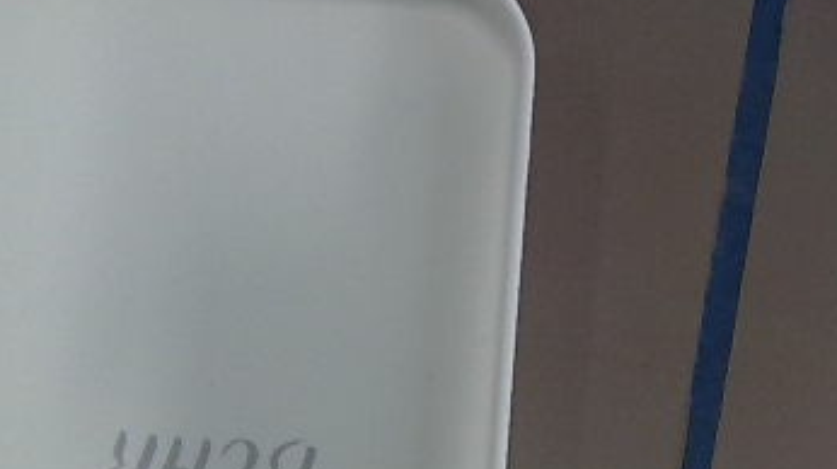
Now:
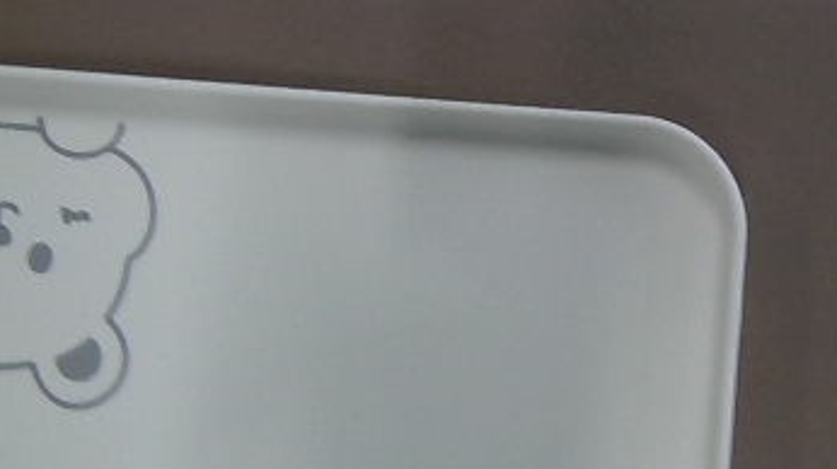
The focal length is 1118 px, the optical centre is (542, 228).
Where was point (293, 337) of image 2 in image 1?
[84, 184]
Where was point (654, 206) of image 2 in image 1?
[447, 46]
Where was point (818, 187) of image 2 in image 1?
[611, 25]
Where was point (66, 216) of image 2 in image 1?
out of view
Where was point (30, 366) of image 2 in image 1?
out of view
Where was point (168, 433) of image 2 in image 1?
out of view
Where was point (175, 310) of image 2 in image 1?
out of view
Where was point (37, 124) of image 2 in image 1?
out of view
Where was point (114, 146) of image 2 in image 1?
out of view
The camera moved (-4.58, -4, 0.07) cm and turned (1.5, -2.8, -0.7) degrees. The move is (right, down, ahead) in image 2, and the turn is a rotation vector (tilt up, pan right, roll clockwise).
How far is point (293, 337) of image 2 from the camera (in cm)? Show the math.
Match in image 1: (84, 184)
Lens distortion: small
With the camera's turn undone = (84, 184) rotated by (-1.5, 2.8, 0.7) degrees = (147, 209)
Shift in x = 147 − 293 = -146 px
Pixels from centre = 147 − 542 = -395 px
Depth = (focal length × move right − pixels from centre × move ahead) / shift = (1118 × (-4.58) − (-395) × 0.07) / (-146) = (-5120.44 − (-27.65)) / (-146) = -5092.79 / (-146) = 34.9 cm
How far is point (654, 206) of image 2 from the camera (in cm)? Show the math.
Match in image 1: (447, 46)
Lens distortion: small
With the camera's turn undone = (447, 46) rotated by (-1.5, 2.8, 0.7) degrees = (504, 76)
Shift in x = 504 − 654 = -150 px
Pixels from centre = 504 − 542 = -38 px
Depth = (focal length × move right − pixels from centre × move ahead) / shift = (1118 × (-4.58) − (-38) × 0.07) / (-150) = (-5120.44 − (-2.66)) / (-150) = -5117.78 / (-150) = 34.1 cm
